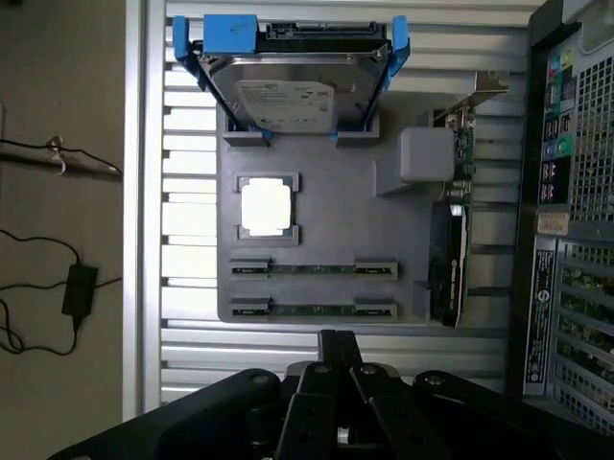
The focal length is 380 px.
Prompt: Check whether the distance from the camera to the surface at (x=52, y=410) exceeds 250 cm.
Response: no

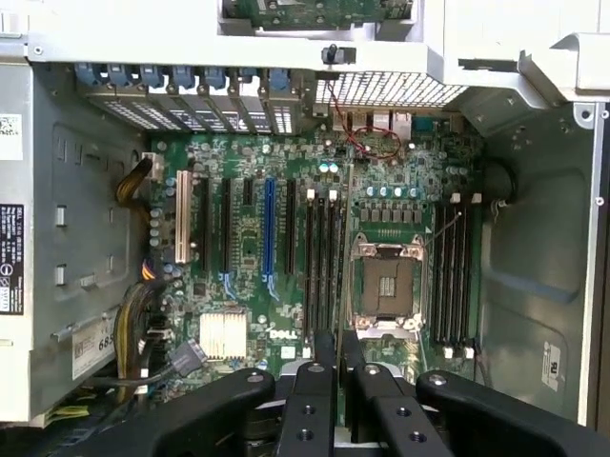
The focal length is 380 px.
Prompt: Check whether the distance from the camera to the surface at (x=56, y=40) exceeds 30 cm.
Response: no

